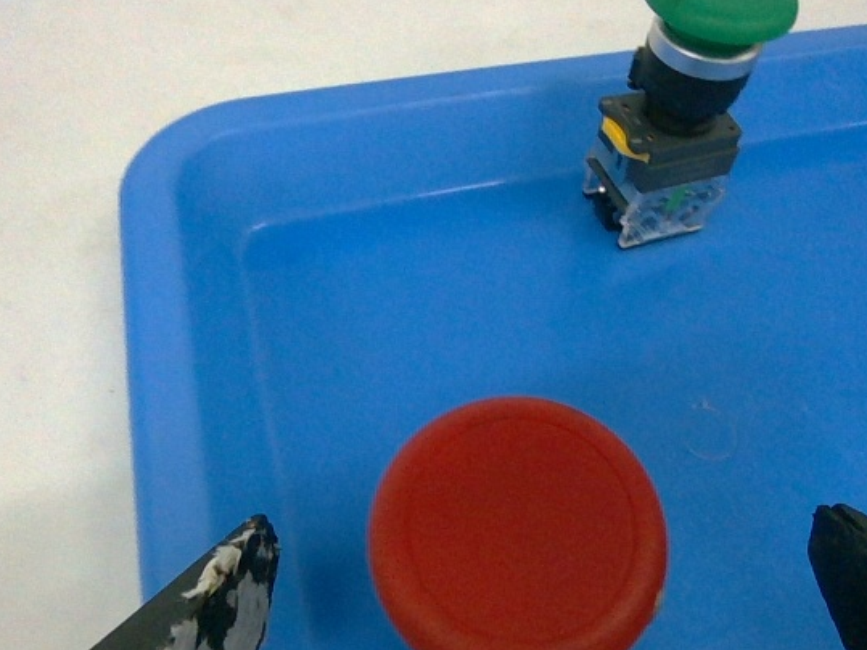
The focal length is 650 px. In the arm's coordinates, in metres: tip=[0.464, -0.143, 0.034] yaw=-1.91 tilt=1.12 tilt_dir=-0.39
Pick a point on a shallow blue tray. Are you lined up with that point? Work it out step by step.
Shallow blue tray: at (150, 309)
Going straight down, the gripper lands at: (549, 536)
Offset right in the picture ~ -0.084 m
Offset up in the picture ~ 0.061 m
Picture right, in the arm's axes = (cos(yaw), sin(yaw)) = (cos(-1.91), sin(-1.91)) = (-0.333, -0.943)
Picture up, in the arm's axes = (-sin(yaw), cos(yaw)) = (0.943, -0.333)
Move = offset right * picture right + offset up * picture up = -0.084 * (-0.333, -0.943) + 0.061 * (0.943, -0.333) = (0.085, 0.059) m
New position = tip + move = (0.464, -0.143) + (0.085, 0.059) = (0.549, -0.084) m
Length of the move = sqrt(0.085**2 + 0.059**2) = 0.103 m
Lined up (within 0.02 m)? 0.103 >= 0.02, so no
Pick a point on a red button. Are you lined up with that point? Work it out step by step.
Red button: at (520, 544)
Going straight down, the gripper lands at: (549, 536)
Offset right in the picture ~ -0.007 m
Offset up in the picture ~ -0.009 m
Picture right, in the arm's axes = (cos(yaw), sin(yaw)) = (cos(-1.91), sin(-1.91)) = (-0.333, -0.943)
Picture up, in the arm's axes = (-sin(yaw), cos(yaw)) = (0.943, -0.333)
Move = offset right * picture right + offset up * picture up = -0.007 * (-0.333, -0.943) + (-0.009) * (0.943, -0.333) = (-0.006, 0.010) m
New position = tip + move = (0.464, -0.143) + (-0.006, 0.010) = (0.458, -0.133) m
Length of the move = sqrt((-0.006)**2 + 0.010**2) = 0.012 m
Lined up (within 0.02 m)? 0.012 < 0.02, so yes
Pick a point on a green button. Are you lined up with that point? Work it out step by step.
Green button: at (687, 123)
Going straight down, the gripper lands at: (549, 536)
Offset right in the picture ~ 0.048 m
Offset up in the picture ~ 0.122 m
Picture right, in the arm's axes = (cos(yaw), sin(yaw)) = (cos(-1.91), sin(-1.91)) = (-0.333, -0.943)
Picture up, in the arm's axes = (-sin(yaw), cos(yaw)) = (0.943, -0.333)
Move = offset right * picture right + offset up * picture up = 0.048 * (-0.333, -0.943) + 0.122 * (0.943, -0.333) = (0.099, -0.086) m
New position = tip + move = (0.464, -0.143) + (0.099, -0.086) = (0.563, -0.229) m
Length of the move = sqrt(0.099**2 + (-0.086)**2) = 0.131 m
Lined up (within 0.02 m)? 0.131 >= 0.02, so no
